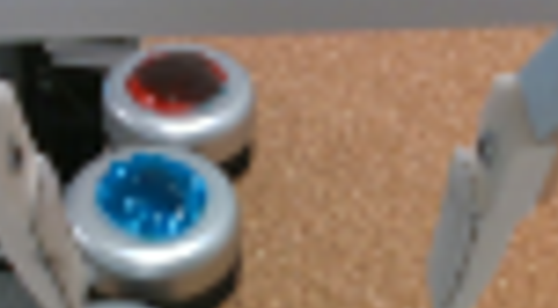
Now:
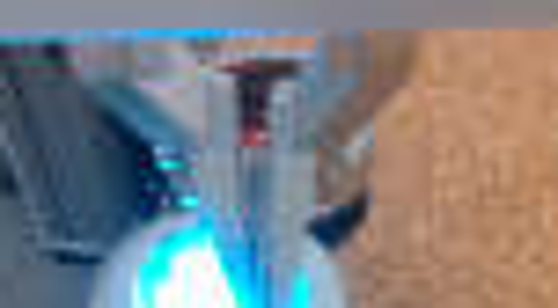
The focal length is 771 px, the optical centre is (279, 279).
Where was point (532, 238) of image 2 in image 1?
[364, 177]
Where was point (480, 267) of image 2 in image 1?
[329, 197]
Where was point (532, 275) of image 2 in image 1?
[362, 200]
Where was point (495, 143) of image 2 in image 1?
[341, 115]
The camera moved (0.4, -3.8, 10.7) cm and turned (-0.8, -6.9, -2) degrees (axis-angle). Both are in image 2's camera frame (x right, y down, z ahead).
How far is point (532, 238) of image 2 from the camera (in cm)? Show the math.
In image 1: (364, 177)
Lens distortion: small
Without the rotation = (364, 177) rotated by (0.8, 6.9, 2) degrees = (464, 168)
Parallax in y = 168 − 238 = -70 px
Pixels from centre = 168 − 279 = -111 px
Depth = (focal length × move down − pixels from centre × move ahead) / parallax = (771 × (-3.8) − (-111) × 10.7) / (-70) = (-2929.8 − (-1187.7)) / (-70) = -1742.1 / (-70) = 24.9 cm
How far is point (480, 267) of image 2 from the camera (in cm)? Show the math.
In image 1: (329, 197)
Lens distortion: small
Without the rotation = (329, 197) rotated by (0.8, 6.9, 2) degrees = (427, 188)
Parallax in y = 188 − 267 = -79 px
Pixels from centre = 188 − 279 = -91 px
Depth = (focal length × move down − pixels from centre × move ahead) / parallax = (771 × (-3.8) − (-91) × 10.7) / (-79) = (-2929.8 − (-973.7)) / (-79) = -1956.1 / (-79) = 24.8 cm
